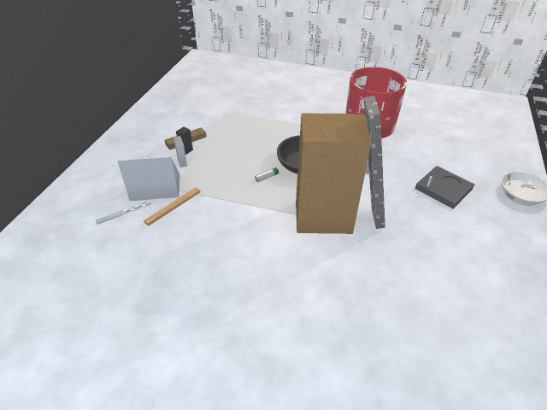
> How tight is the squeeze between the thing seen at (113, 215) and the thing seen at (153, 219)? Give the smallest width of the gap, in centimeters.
3 cm
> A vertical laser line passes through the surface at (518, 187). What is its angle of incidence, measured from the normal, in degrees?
0 degrees
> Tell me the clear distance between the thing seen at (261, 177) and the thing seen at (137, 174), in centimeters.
15 cm
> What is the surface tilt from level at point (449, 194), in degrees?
1 degree
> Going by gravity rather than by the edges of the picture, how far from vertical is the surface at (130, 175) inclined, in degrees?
0 degrees
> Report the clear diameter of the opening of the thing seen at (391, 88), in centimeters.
11 cm
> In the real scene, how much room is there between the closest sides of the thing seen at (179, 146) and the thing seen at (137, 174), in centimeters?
2 cm
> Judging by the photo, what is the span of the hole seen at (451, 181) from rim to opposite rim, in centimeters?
4 cm
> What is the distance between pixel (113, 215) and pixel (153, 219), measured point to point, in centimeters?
8 cm
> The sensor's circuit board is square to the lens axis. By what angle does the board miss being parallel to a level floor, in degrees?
46 degrees
